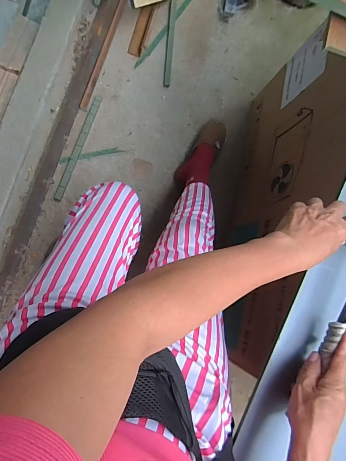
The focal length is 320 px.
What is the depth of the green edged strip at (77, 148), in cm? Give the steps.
Opposite edges: (99, 97), (55, 200)
Real span ~ 33.4 cm
Span in pixels = sqrt((99 - 55)**2 + (200 - 97)**2) = 112 px
Depth = focal length * real span / span in pixels = 320 * 33.4 / 112 = 95.4 cm
